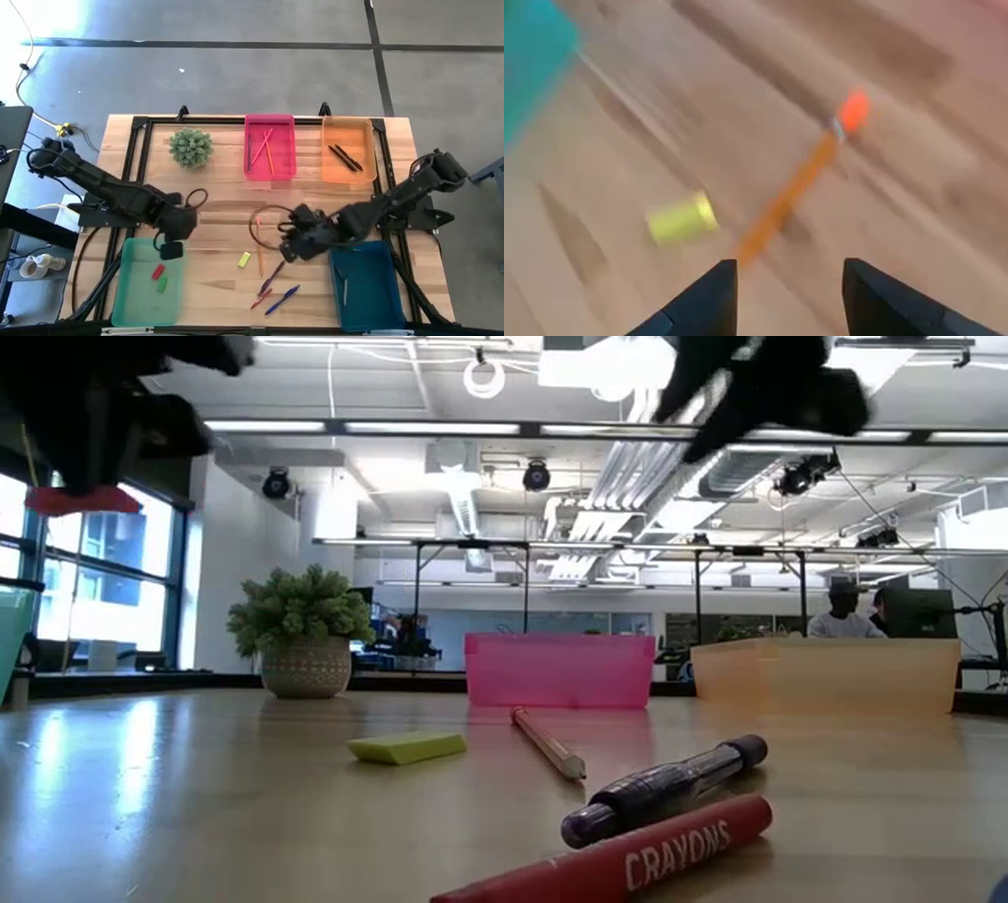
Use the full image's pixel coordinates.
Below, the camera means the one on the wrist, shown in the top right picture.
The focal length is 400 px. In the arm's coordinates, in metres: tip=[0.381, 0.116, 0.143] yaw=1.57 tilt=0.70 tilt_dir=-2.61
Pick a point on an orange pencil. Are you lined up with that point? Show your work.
Orange pencil: at (785, 196)
Spot straight below the gripper: (871, 291)
Offset right in the image: about -0.050 m
Offset up in the image: about 0.062 m
Image right, in the arm's axes = (cos(yaw), sin(yaw)) = (cos(1.57), sin(1.57)) = (0.001, 1.000)
Image up, in the arm's axes = (-sin(yaw), cos(yaw)) = (-1.000, 0.001)
Move = offset right * image right + offset up * image up = -0.050 * (0.001, 1.000) + 0.062 * (-1.000, 0.001) = (-0.062, -0.050) m
Goal = tip + move = (0.381, 0.116) + (-0.062, -0.050) = (0.319, 0.066) m
Distance to move = sqrt((-0.062)^2 + (-0.050)^2) = 0.080 m
Lined up (within 0.02 m)? 0.080 >= 0.02, so no
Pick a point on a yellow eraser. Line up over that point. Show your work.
Yellow eraser: at (682, 216)
Spot straight below the gripper: (871, 291)
Offset right in the image: about -0.126 m
Offset up in the image: about 0.053 m
Image right, in the arm's axes = (cos(yaw), sin(yaw)) = (cos(1.57), sin(1.57)) = (0.001, 1.000)
Image up, in the arm's axes = (-sin(yaw), cos(yaw)) = (-1.000, 0.001)
Move = offset right * image right + offset up * image up = -0.126 * (0.001, 1.000) + 0.053 * (-1.000, 0.001) = (-0.053, -0.126) m
Goal = tip + move = (0.381, 0.116) + (-0.053, -0.126) = (0.328, -0.010) m
Distance to move = sqrt((-0.053)^2 + (-0.126)^2) = 0.137 m
Lined up already (within 0.02 m)? 0.137 >= 0.02, so no
